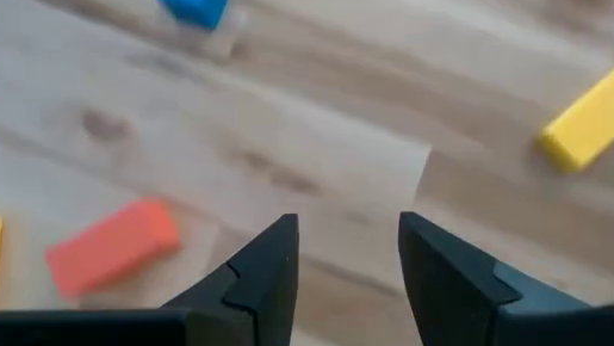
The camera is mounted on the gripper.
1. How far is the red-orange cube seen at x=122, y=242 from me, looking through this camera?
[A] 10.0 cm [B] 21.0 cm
[B] 21.0 cm
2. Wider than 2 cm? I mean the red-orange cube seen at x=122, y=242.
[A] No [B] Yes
[B] Yes
